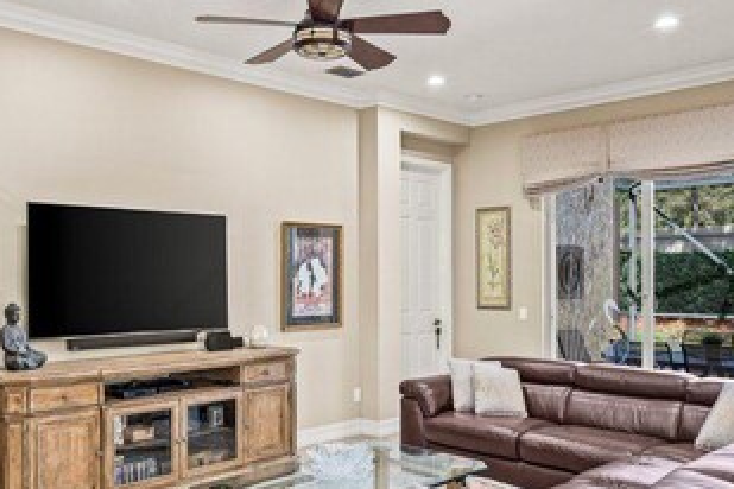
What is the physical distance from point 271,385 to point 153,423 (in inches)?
36.4

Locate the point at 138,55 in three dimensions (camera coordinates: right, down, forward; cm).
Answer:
(-155, -127, 509)

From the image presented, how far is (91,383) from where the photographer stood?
4124 mm

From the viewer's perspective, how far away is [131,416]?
14.3ft

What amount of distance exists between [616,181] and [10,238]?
495 centimetres

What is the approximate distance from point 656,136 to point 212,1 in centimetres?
375

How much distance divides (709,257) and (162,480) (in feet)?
15.0

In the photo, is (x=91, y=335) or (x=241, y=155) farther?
(x=241, y=155)

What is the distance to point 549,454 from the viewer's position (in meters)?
4.44

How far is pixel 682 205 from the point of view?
645 cm

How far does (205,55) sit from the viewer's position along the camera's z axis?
5.42 metres

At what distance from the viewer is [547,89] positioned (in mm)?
6638

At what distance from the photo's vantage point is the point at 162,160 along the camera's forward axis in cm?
522

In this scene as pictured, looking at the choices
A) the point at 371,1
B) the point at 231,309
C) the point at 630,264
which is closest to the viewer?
the point at 371,1

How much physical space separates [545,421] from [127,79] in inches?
142

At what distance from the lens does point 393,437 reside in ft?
20.9

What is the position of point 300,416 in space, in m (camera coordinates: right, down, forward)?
(-0.55, 1.40, 6.02)

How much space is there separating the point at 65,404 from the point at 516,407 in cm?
287

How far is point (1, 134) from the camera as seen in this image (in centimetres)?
439

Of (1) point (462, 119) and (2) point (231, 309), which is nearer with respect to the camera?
(2) point (231, 309)

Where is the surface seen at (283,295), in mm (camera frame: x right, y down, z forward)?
(-668, 411, 5931)

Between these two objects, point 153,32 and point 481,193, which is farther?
point 481,193

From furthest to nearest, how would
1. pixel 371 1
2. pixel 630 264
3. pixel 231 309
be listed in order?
1. pixel 630 264
2. pixel 231 309
3. pixel 371 1
